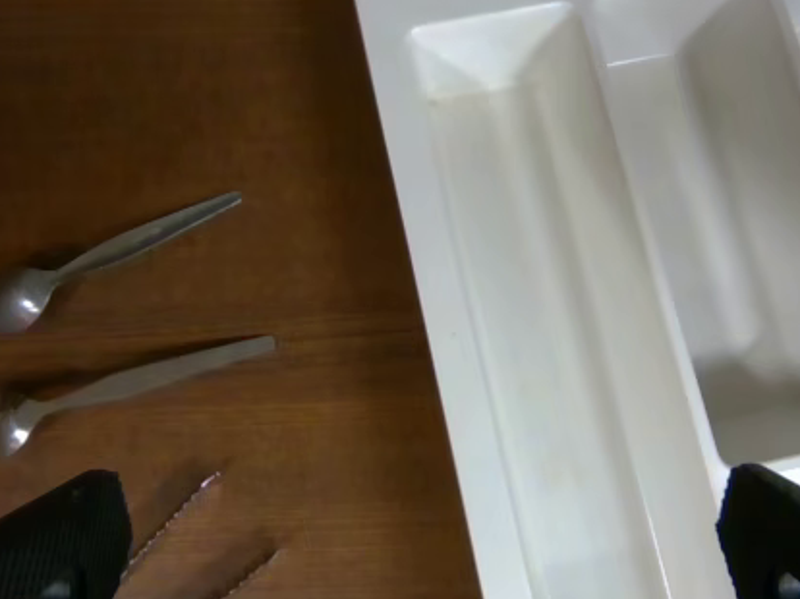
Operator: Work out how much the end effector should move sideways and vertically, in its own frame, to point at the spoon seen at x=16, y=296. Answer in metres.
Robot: Left 0.182 m and down 0.055 m.
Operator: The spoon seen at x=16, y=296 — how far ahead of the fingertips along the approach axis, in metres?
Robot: Around 0.172 m.
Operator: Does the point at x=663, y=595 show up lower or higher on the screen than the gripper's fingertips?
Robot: Lower.
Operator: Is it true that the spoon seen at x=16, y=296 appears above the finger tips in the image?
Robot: Yes.
